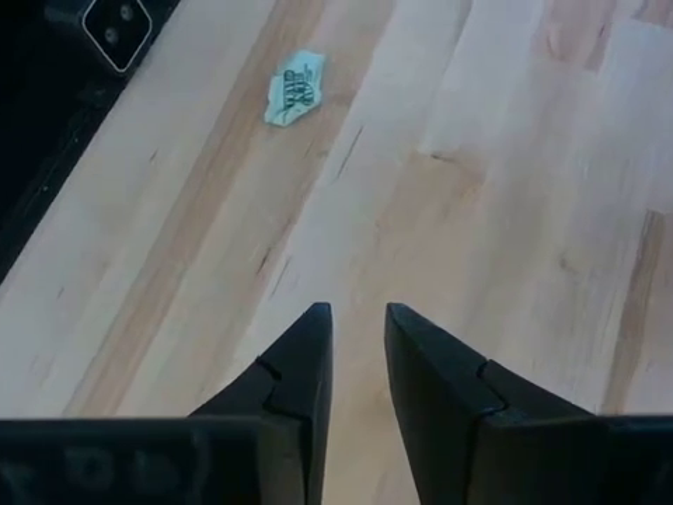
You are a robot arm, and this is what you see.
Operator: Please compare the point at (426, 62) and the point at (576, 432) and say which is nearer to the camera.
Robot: The point at (576, 432).
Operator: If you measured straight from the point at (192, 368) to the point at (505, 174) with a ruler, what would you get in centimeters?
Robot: 20.1 centimeters.
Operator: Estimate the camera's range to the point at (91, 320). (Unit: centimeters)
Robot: 24.2 centimeters.
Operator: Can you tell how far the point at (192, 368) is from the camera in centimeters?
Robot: 23.4 centimeters.
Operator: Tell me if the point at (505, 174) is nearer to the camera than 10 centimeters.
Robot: No.
